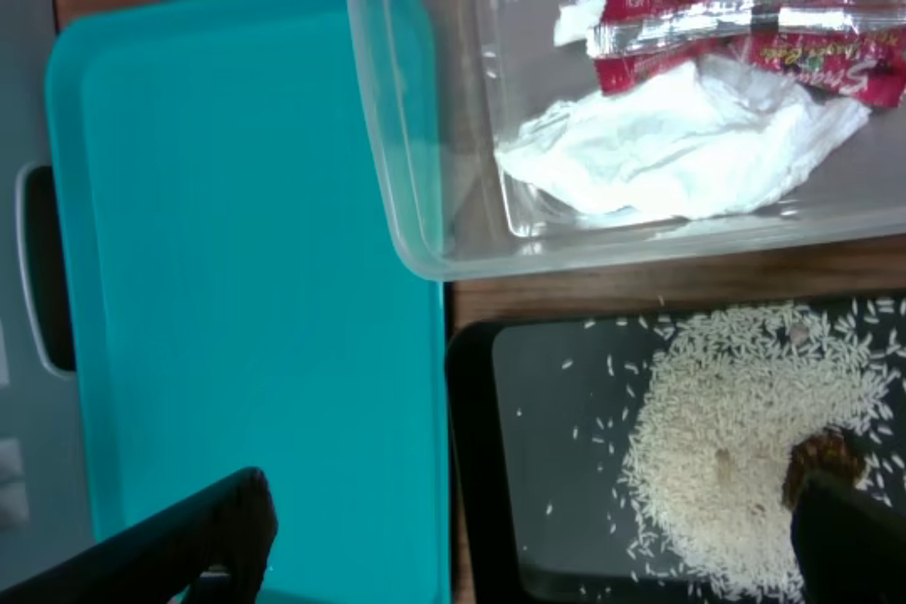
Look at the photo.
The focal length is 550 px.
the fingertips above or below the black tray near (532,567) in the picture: above
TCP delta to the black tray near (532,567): right: 0.0 cm / down: 20.9 cm / forward: 15.6 cm
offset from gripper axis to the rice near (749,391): right: 10.9 cm / down: 8.4 cm
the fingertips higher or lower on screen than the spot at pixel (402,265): lower
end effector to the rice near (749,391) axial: 15.8 cm
